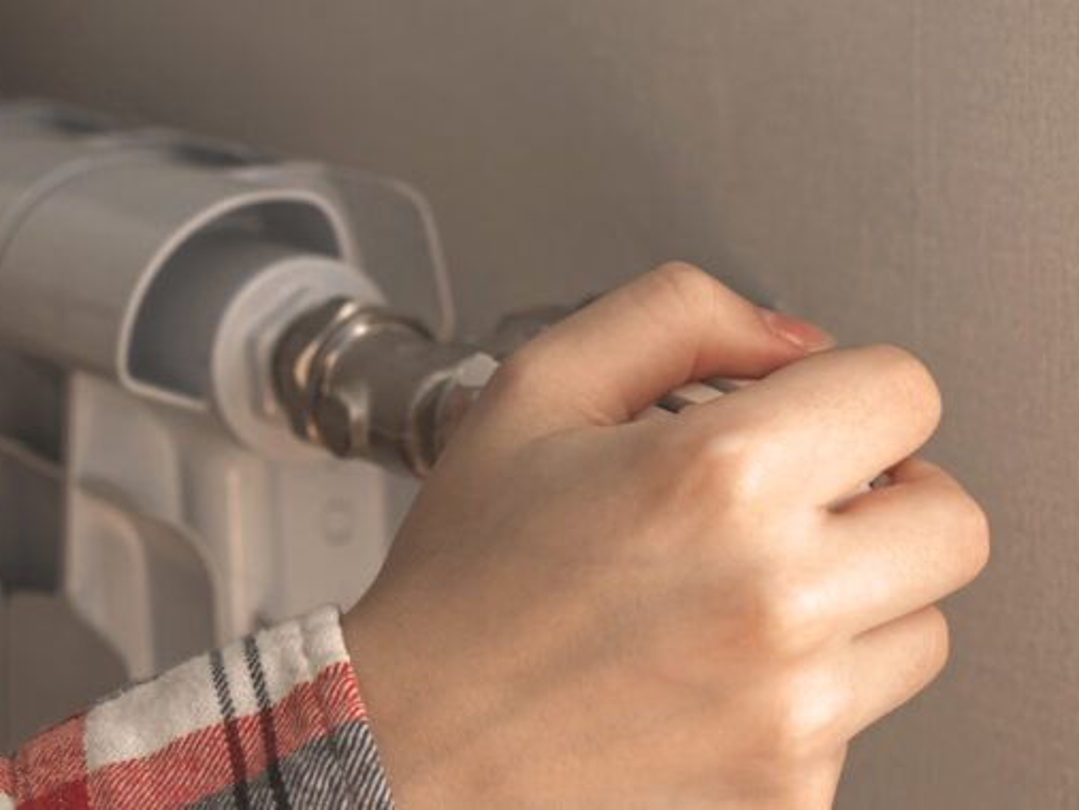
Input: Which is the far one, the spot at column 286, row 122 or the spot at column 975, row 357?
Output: The spot at column 286, row 122.
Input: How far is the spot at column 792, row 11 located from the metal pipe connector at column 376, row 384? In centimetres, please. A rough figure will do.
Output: Around 11 cm.
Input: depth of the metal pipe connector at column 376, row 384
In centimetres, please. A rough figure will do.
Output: Around 65 cm.
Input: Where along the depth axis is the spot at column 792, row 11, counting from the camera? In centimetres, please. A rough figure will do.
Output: Around 64 cm.
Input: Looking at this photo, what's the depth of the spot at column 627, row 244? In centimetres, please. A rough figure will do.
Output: Around 70 cm.
